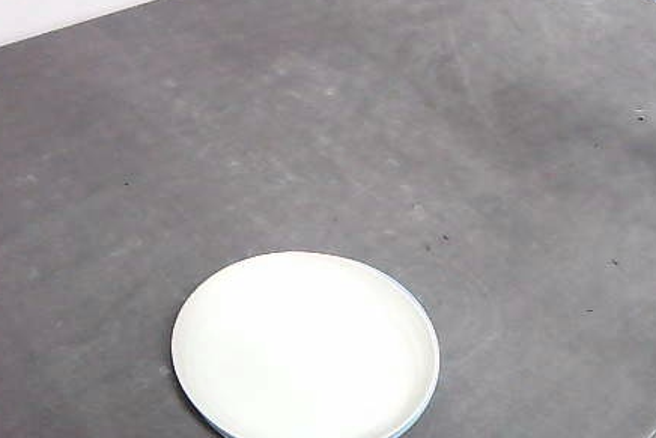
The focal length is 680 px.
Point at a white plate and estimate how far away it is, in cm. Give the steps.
Position in the image: (306, 354)
Edge pixels: (173, 357), (438, 357)
Size in the image = 438 - 173 = 265 px
True size ≈ 20.8 cm
Distance = focal length * true size / size in the image = 680 * 20.8 / 265 = 53.4 cm
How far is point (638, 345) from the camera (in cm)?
59.8
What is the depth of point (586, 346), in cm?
59.0
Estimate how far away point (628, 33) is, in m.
0.949
